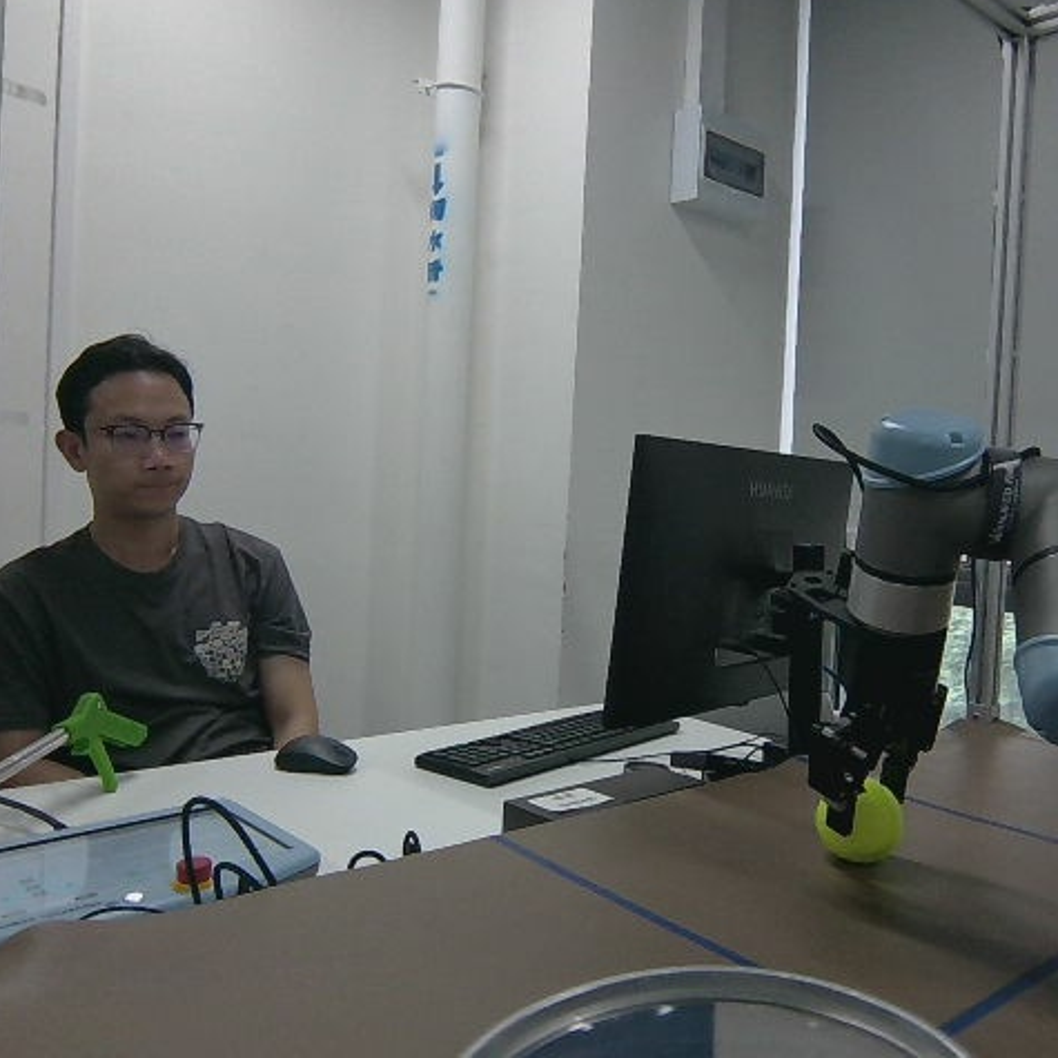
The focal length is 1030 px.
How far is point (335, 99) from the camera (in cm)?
270.1
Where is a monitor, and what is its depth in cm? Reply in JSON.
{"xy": [718, 513], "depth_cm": 120.3}
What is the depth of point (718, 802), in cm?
96.6
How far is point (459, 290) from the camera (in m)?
2.65
